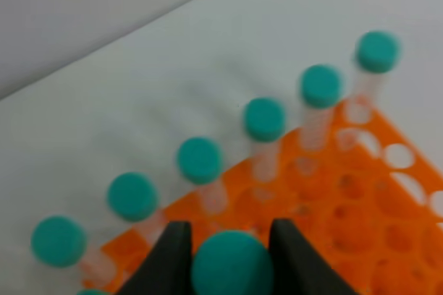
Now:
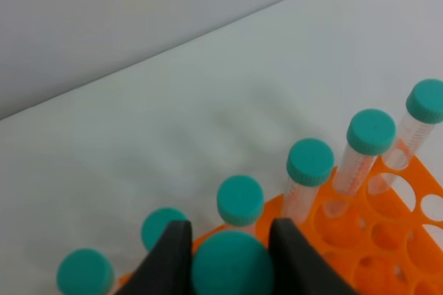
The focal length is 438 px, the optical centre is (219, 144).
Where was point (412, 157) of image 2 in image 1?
[373, 111]
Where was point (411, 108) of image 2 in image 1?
[360, 60]
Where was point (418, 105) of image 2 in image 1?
[366, 57]
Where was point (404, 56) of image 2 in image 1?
[372, 16]
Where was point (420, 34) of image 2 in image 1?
out of view
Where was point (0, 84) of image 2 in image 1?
out of view
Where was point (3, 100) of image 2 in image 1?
out of view
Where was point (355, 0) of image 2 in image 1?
out of view
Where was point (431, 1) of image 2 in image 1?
out of view
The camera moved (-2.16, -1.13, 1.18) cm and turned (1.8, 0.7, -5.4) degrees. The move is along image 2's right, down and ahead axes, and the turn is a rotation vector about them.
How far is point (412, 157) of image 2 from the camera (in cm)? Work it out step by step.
Match in image 1: (373, 111)
Lens distortion: small
Without the rotation = (373, 111) rotated by (-1.8, -0.7, 5.4) degrees = (369, 139)
Parallax in x = 369 - 412 = -43 px
Pixels from centre = 369 - 219 = 150 px
Depth = (focal length * move right - pixels from centre * move ahead) / parallax = (438 * (-2.16) - 150 * 1.18) / (-43) = (-946.08 - 177) / (-43) = -1123.08 / (-43) = 26.1 cm
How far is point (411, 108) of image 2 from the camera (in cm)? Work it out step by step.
Match in image 1: (360, 60)
Lens distortion: small
Without the rotation = (360, 60) rotated by (-1.8, -0.7, 5.4) degrees = (360, 88)
Parallax in x = 360 - 411 = -51 px
Pixels from centre = 360 - 219 = 141 px
Depth = (focal length * move right - pixels from centre * move ahead) / parallax = (438 * (-2.16) - 141 * 1.18) / (-51) = (-946.08 - 166.38) / (-51) = -1112.46 / (-51) = 21.8 cm
